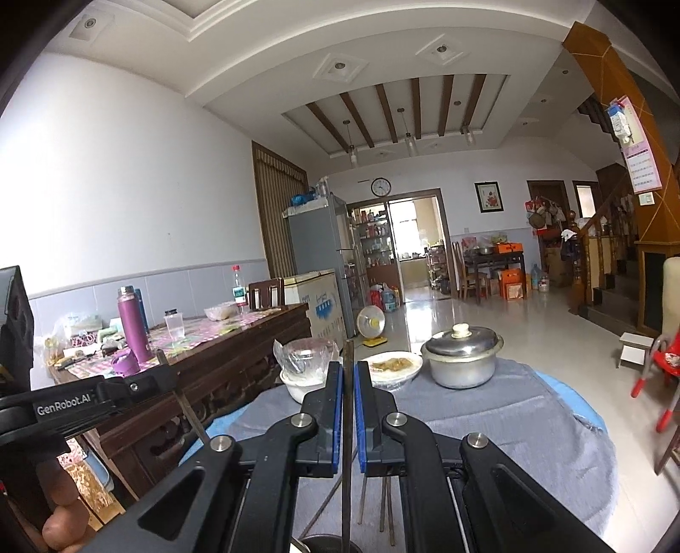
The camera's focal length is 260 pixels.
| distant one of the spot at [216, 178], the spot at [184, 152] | spot at [216, 178] |
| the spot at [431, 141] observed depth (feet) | 11 |
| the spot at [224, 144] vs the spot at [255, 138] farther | spot at [255, 138] |
